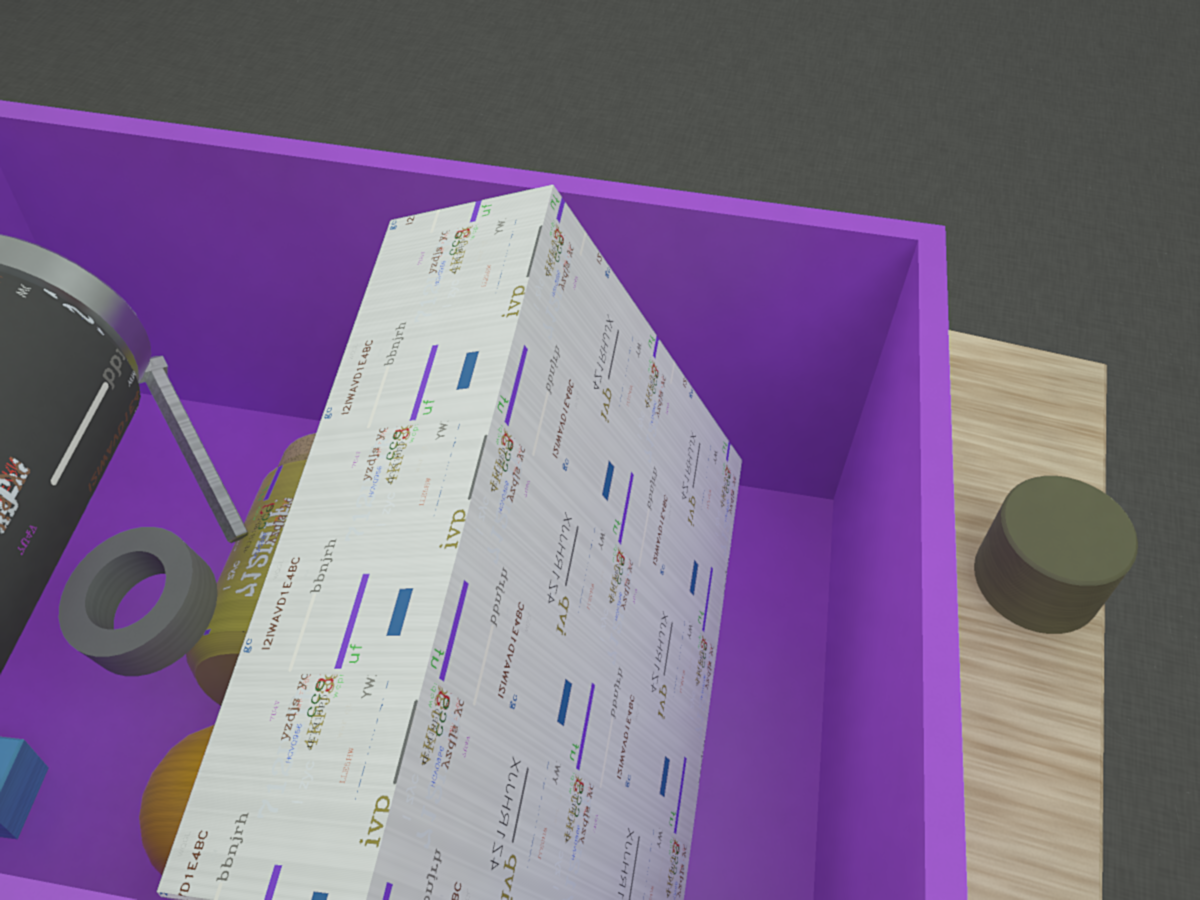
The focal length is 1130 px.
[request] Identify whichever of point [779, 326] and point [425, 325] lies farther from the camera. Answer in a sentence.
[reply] The more distant is point [779, 326].
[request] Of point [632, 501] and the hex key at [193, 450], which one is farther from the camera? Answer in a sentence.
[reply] I think the hex key at [193, 450].
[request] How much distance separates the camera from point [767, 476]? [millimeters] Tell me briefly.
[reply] Close to 551 mm.
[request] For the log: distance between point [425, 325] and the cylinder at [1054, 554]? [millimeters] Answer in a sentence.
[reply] I get 307 mm.
